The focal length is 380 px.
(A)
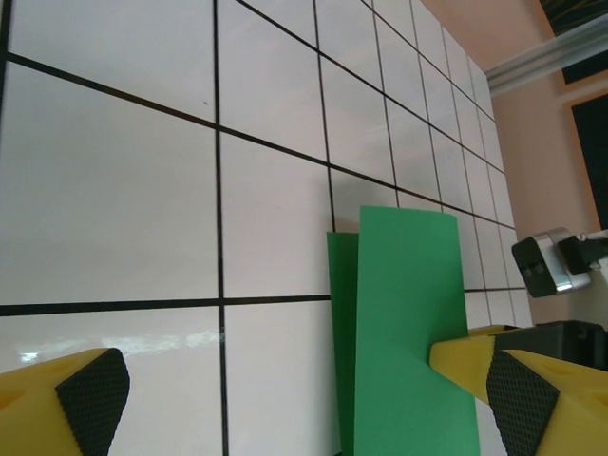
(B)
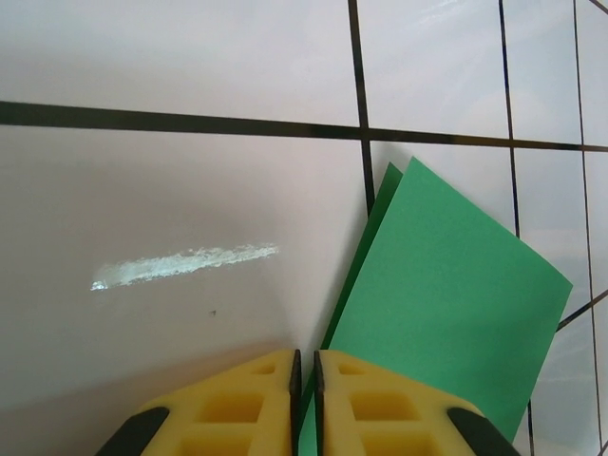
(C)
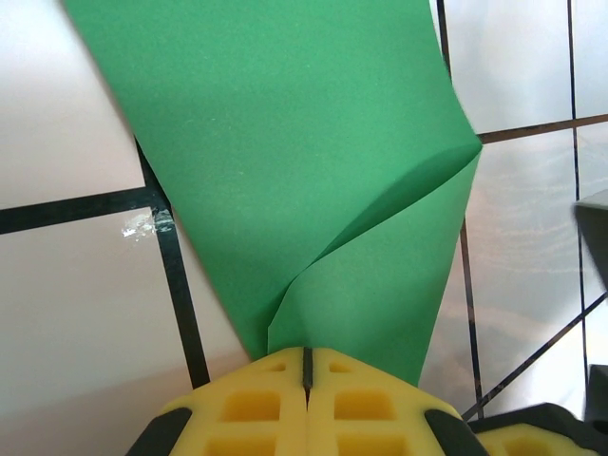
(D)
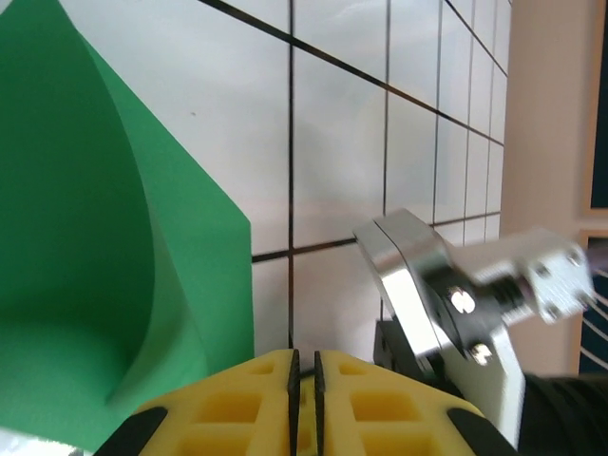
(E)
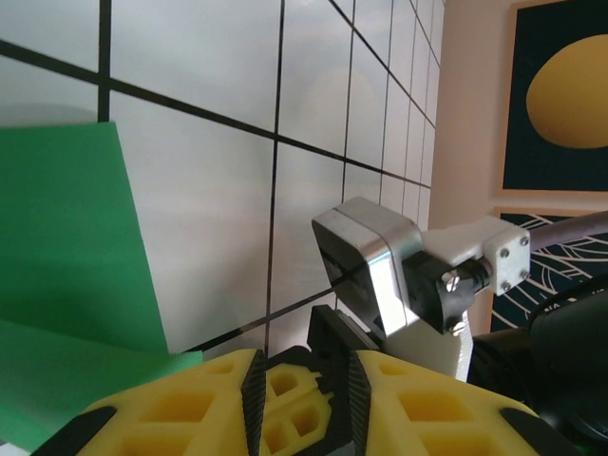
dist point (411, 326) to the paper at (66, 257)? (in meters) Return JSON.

{"result_m": 0.128}

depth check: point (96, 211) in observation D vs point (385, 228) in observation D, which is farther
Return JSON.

{"result": "point (385, 228) in observation D"}

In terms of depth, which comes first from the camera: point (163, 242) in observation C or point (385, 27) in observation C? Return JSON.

{"result": "point (163, 242) in observation C"}

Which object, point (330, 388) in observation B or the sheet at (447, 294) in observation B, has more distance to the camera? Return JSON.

{"result": "sheet at (447, 294) in observation B"}

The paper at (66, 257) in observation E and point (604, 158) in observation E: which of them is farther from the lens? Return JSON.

{"result": "point (604, 158) in observation E"}

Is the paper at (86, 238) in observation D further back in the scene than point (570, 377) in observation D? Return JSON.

{"result": false}

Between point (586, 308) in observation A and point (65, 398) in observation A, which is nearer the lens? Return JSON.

{"result": "point (65, 398) in observation A"}

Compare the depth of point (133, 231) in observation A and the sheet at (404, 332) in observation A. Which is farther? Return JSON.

{"result": "sheet at (404, 332) in observation A"}

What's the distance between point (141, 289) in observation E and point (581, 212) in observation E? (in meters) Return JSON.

{"result_m": 0.684}

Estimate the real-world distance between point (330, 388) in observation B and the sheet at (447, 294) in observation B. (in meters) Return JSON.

{"result_m": 0.087}

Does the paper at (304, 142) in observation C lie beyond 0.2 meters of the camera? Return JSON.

{"result": false}

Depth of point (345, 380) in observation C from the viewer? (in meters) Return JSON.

{"result_m": 0.074}

